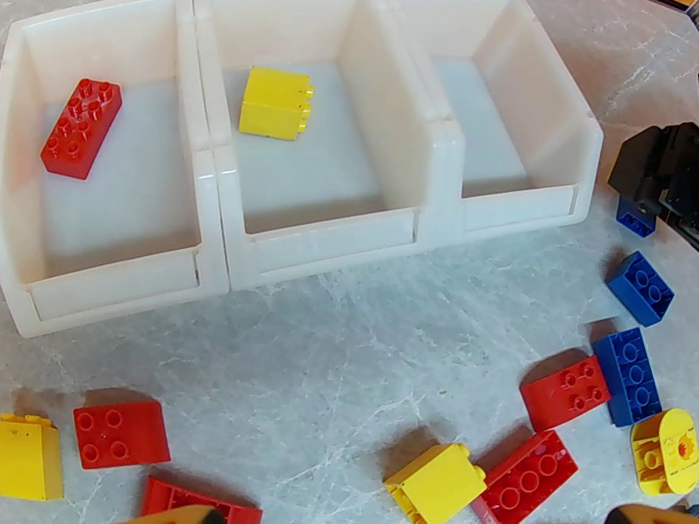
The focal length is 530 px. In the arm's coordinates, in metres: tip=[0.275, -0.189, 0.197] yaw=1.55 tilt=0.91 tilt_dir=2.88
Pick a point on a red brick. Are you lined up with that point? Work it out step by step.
Red brick: pixel (81, 128)
Going straight down, the gripper lands at: (270, 488)
Error right in the image ≈ -0.139 m
Error up in the image ≈ 0.192 m
Image right, in the arm's axes = (cos(yaw), sin(yaw)) = (cos(1.55), sin(1.55)) = (0.021, 1.000)
Image up, in the arm's axes = (-sin(yaw), cos(yaw)) = (-1.000, 0.021)
Move = error right × image right + error up × image up = -0.139 × (0.021, 1.000) + 0.192 × (-1.000, 0.021) = (-0.195, -0.135) m
Goal = tip + move = (0.275, -0.189) + (-0.195, -0.135) = (0.080, -0.324) m
Distance to move = √((-0.195)² + (-0.135)²) = 0.237 m
Lined up (within 0.02 m)? 0.237 ≥ 0.02, so no
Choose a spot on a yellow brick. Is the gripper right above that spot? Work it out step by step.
Yellow brick: pixel (277, 103)
Going straight down, the gripper lands at: (270, 488)
Error right in the image ≈ -0.018 m
Error up in the image ≈ 0.219 m
Image right, in the arm's axes = (cos(yaw), sin(yaw)) = (cos(1.55), sin(1.55)) = (0.021, 1.000)
Image up, in the arm's axes = (-sin(yaw), cos(yaw)) = (-1.000, 0.021)
Move = error right × image right + error up × image up = -0.018 × (0.021, 1.000) + 0.219 × (-1.000, 0.021) = (-0.219, -0.013) m
Goal = tip + move = (0.275, -0.189) + (-0.219, -0.013) = (0.056, -0.202) m
Distance to move = √((-0.219)² + (-0.013)²) = 0.219 m
Lined up (within 0.02 m)? 0.219 ≥ 0.02, so no
